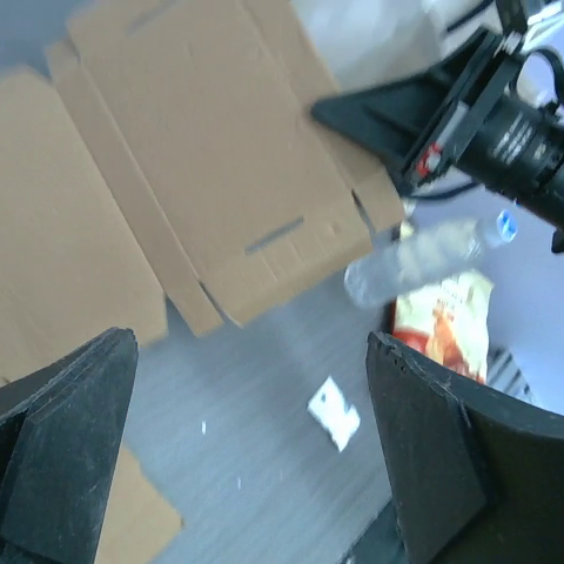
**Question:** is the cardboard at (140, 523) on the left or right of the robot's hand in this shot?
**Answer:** left

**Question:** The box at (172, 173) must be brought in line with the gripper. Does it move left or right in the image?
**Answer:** right

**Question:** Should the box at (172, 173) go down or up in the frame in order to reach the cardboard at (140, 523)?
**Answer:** down

